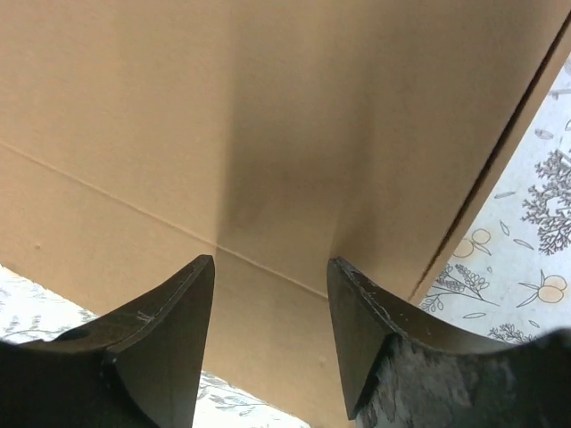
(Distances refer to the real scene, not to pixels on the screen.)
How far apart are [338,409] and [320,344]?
3.1cm

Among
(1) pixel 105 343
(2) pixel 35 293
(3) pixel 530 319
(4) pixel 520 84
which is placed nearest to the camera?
(1) pixel 105 343

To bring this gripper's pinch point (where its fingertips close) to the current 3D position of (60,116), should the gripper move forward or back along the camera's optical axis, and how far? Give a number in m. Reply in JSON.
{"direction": "forward", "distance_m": 0.020}

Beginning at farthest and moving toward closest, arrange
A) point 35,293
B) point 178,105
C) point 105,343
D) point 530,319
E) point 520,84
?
point 35,293 → point 530,319 → point 178,105 → point 520,84 → point 105,343

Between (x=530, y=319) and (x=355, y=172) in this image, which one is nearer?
(x=355, y=172)

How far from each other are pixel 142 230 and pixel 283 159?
72mm

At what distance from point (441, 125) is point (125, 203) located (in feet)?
0.437

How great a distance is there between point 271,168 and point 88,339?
0.100 m

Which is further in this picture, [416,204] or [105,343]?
[416,204]

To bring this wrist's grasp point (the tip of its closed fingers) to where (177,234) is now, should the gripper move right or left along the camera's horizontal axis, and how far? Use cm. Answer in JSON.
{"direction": "left", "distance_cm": 4.1}

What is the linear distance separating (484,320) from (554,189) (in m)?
0.075

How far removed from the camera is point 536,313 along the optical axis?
200 mm

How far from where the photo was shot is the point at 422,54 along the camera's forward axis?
0.450ft

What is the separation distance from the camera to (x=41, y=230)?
0.593 feet

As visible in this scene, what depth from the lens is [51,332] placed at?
0.999 feet

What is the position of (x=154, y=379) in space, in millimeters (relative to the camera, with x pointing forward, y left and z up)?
(76, 26, -33)

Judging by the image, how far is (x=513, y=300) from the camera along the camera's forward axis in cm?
20.2

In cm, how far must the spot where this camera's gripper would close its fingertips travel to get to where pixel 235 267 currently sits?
2.2

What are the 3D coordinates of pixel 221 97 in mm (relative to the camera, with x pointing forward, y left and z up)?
(154, 26, 46)

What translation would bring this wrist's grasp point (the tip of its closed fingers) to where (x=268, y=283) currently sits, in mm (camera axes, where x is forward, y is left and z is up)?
(14, 1, -10)

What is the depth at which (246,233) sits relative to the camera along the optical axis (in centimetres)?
16.1

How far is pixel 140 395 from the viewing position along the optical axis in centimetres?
6.8

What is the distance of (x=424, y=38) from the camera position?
13.6 cm

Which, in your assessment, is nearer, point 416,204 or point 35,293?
point 416,204

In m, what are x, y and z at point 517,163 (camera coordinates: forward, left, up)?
(0.189, -0.112, 0.024)

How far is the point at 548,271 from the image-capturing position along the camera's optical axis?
195 millimetres

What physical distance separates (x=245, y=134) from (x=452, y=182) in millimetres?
80
